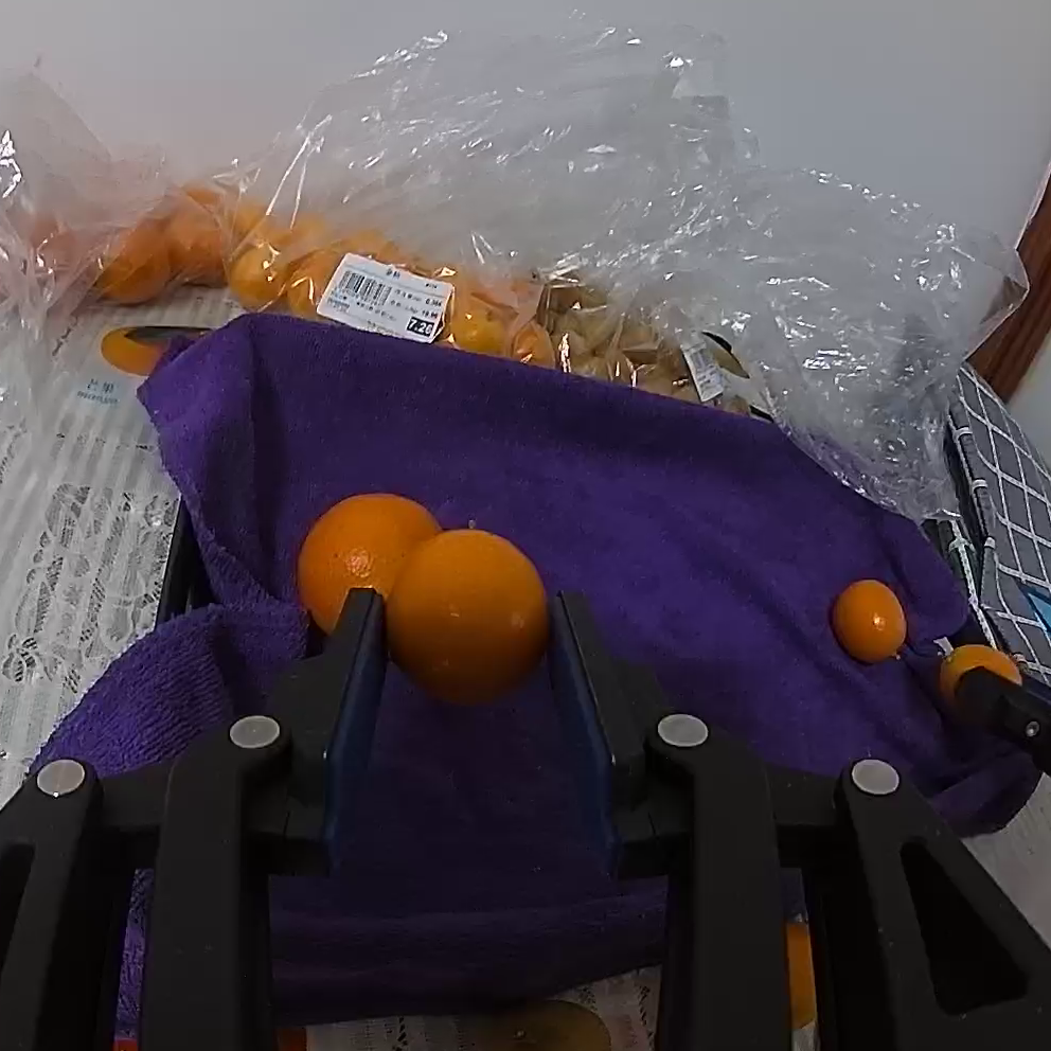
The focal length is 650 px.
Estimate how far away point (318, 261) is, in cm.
30.3
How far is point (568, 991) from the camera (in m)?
0.113
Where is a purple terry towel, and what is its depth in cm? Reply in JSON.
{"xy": [708, 540], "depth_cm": 26.2}
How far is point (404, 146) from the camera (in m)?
0.316
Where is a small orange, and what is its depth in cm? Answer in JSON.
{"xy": [360, 540], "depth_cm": 15.9}
